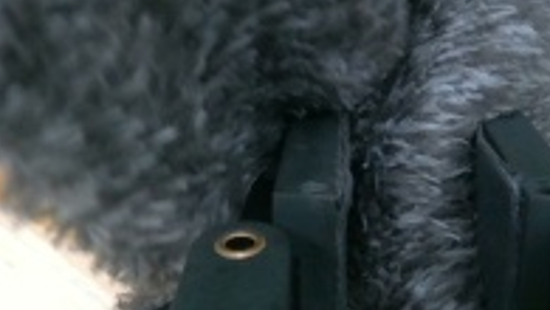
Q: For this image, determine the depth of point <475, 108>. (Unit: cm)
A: Point <475, 108> sits about 8.9 centimetres away.
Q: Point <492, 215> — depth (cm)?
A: Roughly 8.2 centimetres.
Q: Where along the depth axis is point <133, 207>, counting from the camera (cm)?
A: It's about 8.9 centimetres away.
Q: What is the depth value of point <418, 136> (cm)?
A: Maybe 9.0 centimetres.
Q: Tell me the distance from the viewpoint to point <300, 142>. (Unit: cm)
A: Looks like 8.8 centimetres.
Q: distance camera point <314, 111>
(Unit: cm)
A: The depth is 9.5 centimetres.
